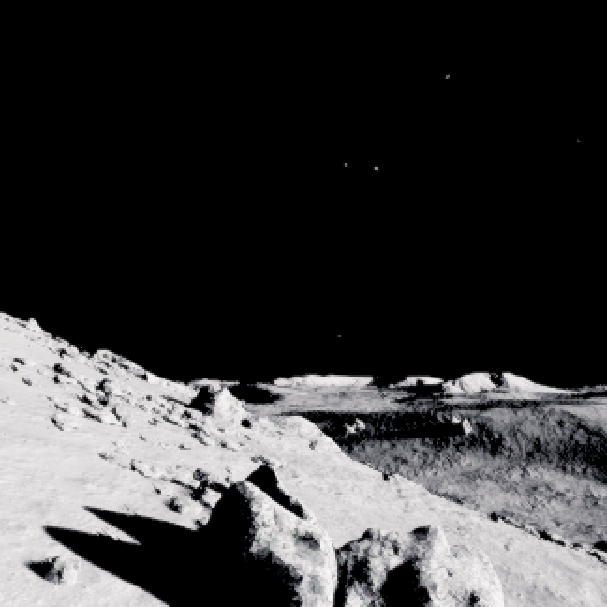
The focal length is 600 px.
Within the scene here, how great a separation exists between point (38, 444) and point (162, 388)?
32255 mm

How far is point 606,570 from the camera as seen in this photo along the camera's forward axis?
2611 centimetres

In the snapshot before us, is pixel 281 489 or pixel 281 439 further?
pixel 281 439

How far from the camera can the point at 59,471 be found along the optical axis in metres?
15.7

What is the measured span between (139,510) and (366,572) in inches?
243

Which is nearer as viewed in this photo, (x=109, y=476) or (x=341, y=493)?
(x=109, y=476)

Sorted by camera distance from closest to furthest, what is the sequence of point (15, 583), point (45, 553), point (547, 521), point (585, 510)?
point (15, 583), point (45, 553), point (547, 521), point (585, 510)

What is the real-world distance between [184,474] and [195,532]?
176 inches

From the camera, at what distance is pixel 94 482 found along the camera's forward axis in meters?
15.9

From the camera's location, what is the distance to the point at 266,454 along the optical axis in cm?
3267

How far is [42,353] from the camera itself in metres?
35.1

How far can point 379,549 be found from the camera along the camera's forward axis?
1225 cm

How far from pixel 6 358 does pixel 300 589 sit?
21390mm

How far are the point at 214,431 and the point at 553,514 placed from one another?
57.9 m

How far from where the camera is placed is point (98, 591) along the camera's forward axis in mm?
10603

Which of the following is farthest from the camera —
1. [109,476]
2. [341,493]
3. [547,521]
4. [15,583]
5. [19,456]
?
[547,521]

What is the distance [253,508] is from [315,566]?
5.08 ft

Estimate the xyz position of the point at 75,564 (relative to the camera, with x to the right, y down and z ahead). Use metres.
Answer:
(-3.87, 4.46, 10.61)

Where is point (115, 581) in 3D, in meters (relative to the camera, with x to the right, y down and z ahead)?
(-3.35, 4.98, 11.13)

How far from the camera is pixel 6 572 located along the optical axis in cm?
1017

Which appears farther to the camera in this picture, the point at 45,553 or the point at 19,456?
the point at 19,456

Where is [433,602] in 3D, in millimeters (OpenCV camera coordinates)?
(2435, 5524, 11326)

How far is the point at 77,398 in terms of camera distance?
83.6 ft
